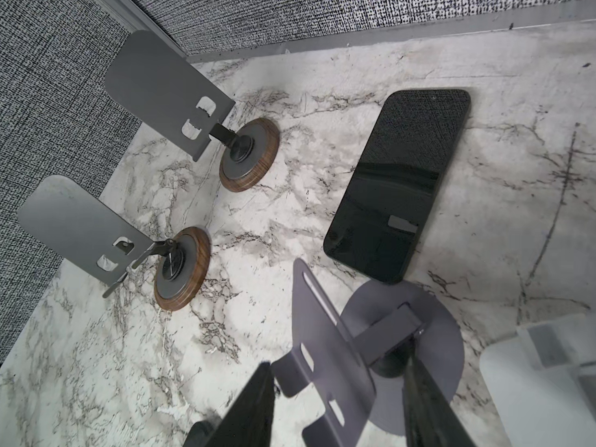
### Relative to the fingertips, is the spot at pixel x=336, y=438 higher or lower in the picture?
In the picture, the spot at pixel x=336, y=438 appears lower than the fingertips.

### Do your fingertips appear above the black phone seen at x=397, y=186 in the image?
No.

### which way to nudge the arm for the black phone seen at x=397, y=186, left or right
Looks like right.

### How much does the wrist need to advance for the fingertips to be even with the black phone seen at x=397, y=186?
Close to 134 millimetres.

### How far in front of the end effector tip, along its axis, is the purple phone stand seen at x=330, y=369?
15 millimetres along the approach axis.

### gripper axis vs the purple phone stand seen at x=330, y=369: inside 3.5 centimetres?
Yes.

